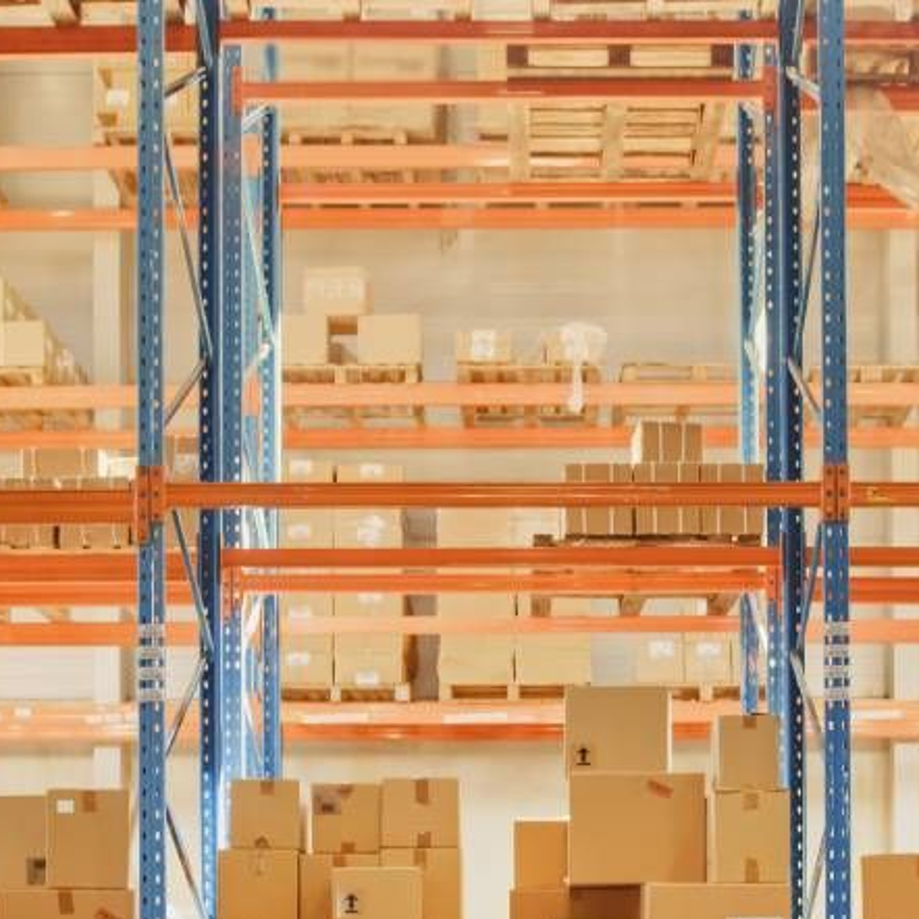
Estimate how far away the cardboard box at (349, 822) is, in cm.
843.0
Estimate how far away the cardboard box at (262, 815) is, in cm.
830.5
